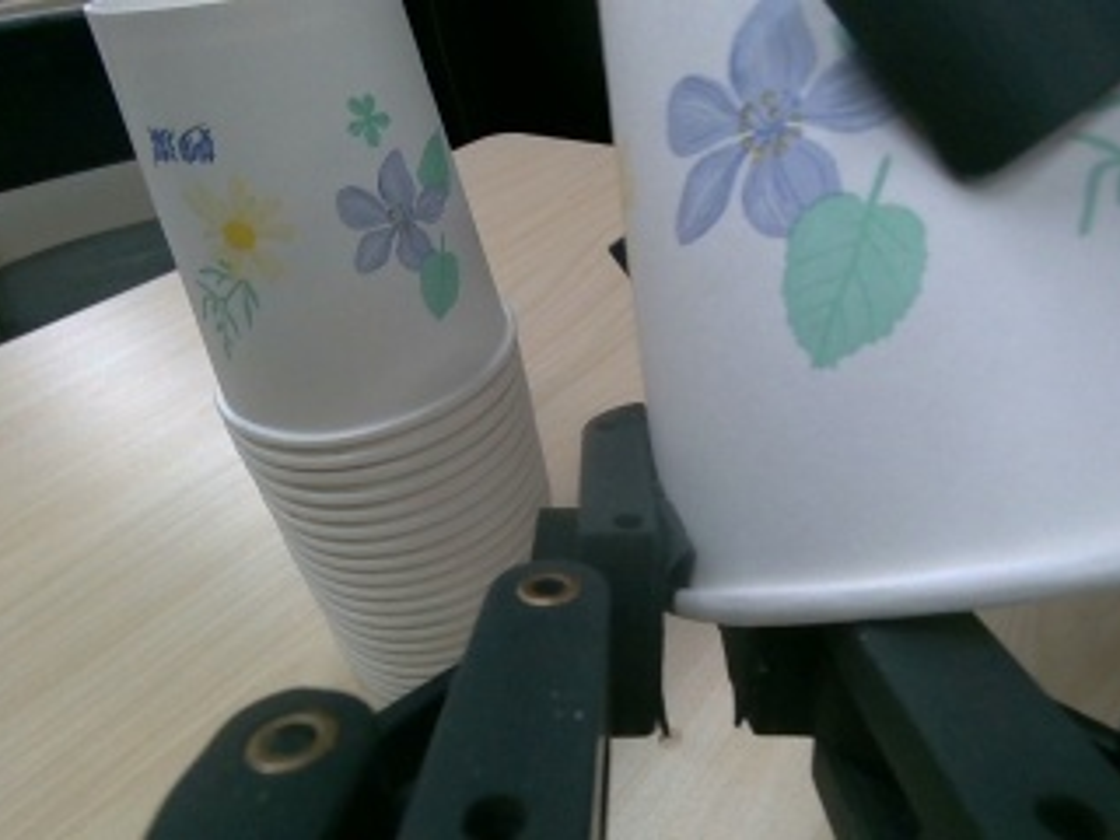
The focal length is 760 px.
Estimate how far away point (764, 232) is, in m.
0.071
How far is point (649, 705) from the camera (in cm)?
7.6
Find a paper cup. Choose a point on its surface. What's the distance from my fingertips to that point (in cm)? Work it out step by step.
Where the fingertips would meet: pixel (670, 471), depth ≈ 11.4 cm
Paper cup: pixel (274, 92), depth ≈ 12.7 cm
Forward = object depth − fingertip depth = 12.7 − 11.4 = 1.3 cm
Right of the fingertips ≈ -6.5 cm
Down from the fingertips ≈ -6.2 cm
Distance = √(forward² + right² + down²) = √(1.3² + (-6.5)² + (-6.2)²) = 9.1 cm
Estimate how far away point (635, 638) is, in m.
0.075
